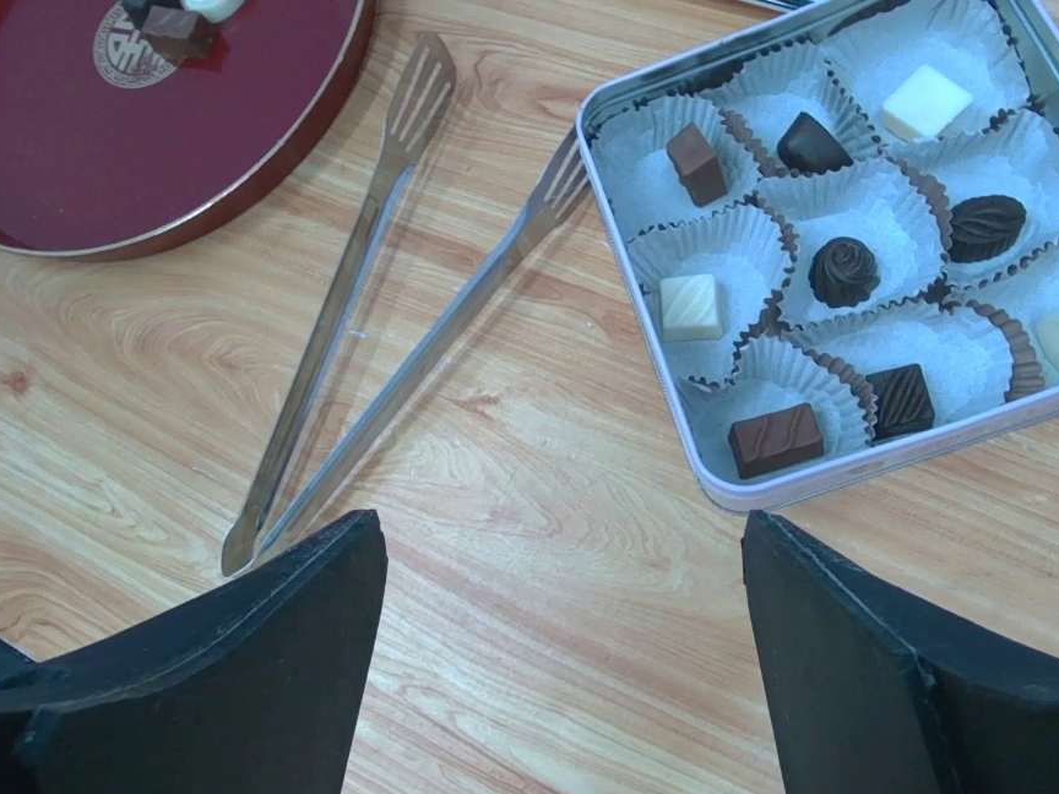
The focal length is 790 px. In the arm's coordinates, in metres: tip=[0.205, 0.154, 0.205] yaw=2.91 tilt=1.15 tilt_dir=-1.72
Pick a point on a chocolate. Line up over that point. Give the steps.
Chocolate: pixel (846, 271)
Spot straight below the gripper: (652, 596)
Error right in the picture ≈ 0.085 m
Error up in the picture ≈ 0.127 m
Picture right, in the arm's axes = (cos(yaw), sin(yaw)) = (cos(2.91), sin(2.91)) = (-0.973, 0.230)
Picture up, in the arm's axes = (-sin(yaw), cos(yaw)) = (-0.230, -0.973)
Move = error right × picture right + error up × picture up = 0.085 × (-0.973, 0.230) + 0.127 × (-0.230, -0.973) = (-0.112, -0.104) m
New position = tip + move = (0.205, 0.154) + (-0.112, -0.104) = (0.093, 0.050) m
Distance to move = √((-0.112)² + (-0.104)²) = 0.153 m
Already lined up (within 0.02 m)? 0.153 ≥ 0.02, so no
